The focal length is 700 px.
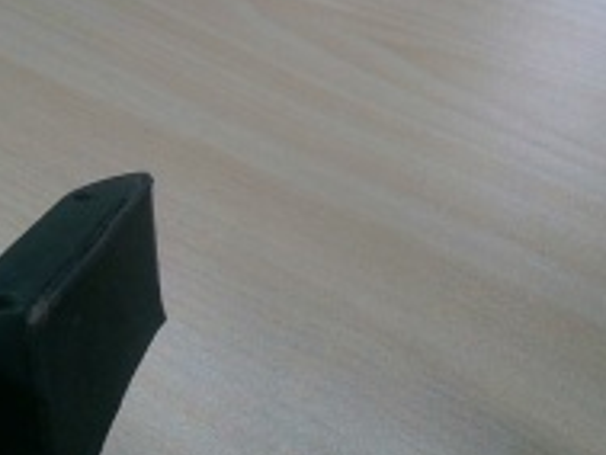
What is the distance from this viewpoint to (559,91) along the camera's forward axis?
0.18 metres

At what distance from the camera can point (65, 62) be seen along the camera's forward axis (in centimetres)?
20.0

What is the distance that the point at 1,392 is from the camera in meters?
0.07

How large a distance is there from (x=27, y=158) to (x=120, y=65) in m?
0.04

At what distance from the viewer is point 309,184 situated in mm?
166

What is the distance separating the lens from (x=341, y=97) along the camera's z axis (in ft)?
0.61

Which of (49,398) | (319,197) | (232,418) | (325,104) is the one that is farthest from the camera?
(325,104)

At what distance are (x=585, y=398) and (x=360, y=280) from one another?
0.05m

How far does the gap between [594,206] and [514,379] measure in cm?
5.0

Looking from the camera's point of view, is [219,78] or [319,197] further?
[219,78]

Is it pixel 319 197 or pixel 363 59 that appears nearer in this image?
pixel 319 197

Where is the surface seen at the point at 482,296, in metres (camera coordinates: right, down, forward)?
(0.037, 0.014, 0.144)

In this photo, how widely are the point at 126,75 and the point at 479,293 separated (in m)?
0.11

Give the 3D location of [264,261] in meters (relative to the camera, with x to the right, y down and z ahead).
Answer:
(-0.008, 0.007, 0.152)

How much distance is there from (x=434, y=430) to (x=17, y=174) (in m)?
0.11

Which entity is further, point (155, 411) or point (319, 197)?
point (319, 197)

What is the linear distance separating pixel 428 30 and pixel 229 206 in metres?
0.09

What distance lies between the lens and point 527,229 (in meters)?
0.15

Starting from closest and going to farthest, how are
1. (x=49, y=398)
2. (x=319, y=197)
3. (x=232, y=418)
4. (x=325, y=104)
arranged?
(x=49, y=398), (x=232, y=418), (x=319, y=197), (x=325, y=104)

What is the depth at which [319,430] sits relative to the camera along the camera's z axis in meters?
0.13

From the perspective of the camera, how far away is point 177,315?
14.4 cm

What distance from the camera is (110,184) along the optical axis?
93 millimetres

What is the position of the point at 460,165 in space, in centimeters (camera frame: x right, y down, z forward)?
(3.8, -1.5, 16.8)
